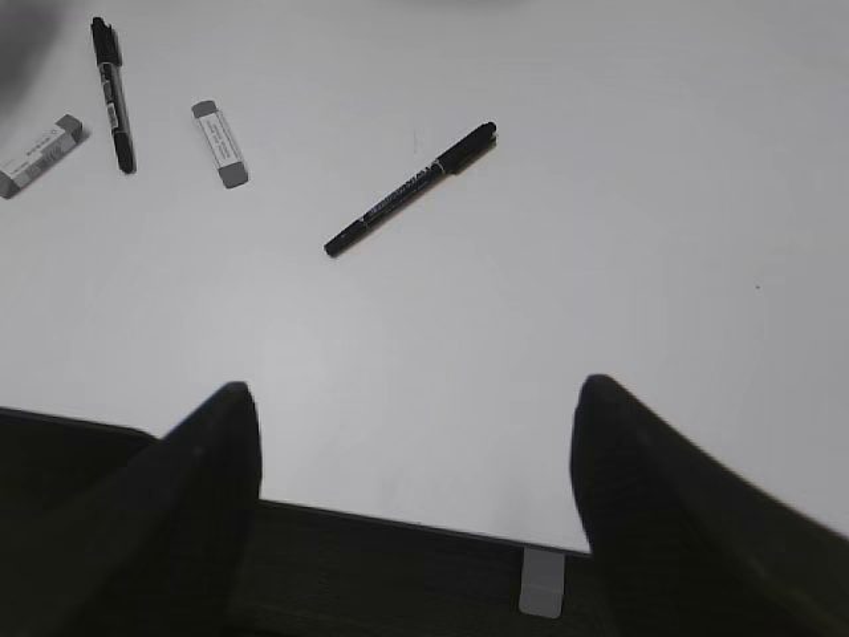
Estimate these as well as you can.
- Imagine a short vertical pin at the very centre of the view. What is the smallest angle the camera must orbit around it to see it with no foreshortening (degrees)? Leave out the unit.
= 64
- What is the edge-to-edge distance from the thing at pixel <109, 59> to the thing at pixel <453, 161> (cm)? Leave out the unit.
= 13.5
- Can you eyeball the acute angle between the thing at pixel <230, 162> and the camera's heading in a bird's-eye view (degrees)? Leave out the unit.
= 26
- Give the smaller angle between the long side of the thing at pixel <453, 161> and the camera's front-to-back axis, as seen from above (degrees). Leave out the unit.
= 48
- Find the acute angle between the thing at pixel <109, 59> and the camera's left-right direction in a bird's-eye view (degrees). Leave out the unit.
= 71
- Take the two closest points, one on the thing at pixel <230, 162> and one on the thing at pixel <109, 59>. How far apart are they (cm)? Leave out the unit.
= 3.9
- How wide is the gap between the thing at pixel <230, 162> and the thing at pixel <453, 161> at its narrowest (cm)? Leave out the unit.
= 7.3
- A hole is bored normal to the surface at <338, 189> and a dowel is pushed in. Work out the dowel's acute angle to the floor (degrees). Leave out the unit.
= 90
